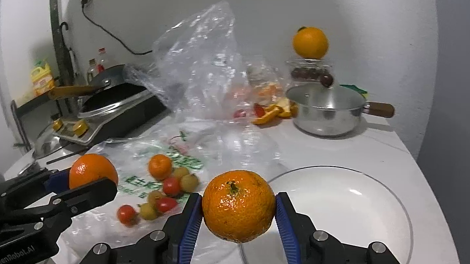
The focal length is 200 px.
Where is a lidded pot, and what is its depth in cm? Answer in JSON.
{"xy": [330, 114], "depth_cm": 31.9}
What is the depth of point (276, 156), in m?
0.24
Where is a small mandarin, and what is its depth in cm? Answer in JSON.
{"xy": [160, 166], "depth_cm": 29.0}
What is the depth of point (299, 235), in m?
0.08
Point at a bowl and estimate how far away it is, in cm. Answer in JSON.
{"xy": [356, 225], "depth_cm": 17.9}
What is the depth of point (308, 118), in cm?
34.8
